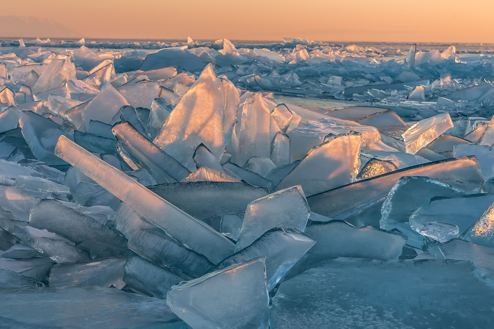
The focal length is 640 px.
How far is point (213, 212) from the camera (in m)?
4.07
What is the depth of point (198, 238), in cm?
355.9
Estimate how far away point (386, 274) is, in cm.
337.0
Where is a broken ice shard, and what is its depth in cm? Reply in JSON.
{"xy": [148, 202], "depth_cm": 362.0}
